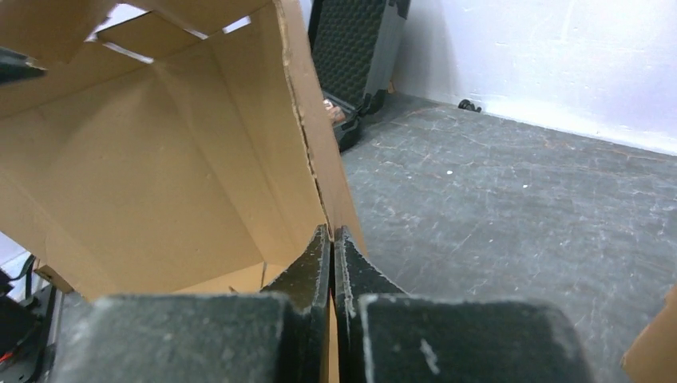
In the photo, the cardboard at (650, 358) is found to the right of the gripper.
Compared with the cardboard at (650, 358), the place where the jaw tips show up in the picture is higher.
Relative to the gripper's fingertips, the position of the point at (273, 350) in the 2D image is lower.
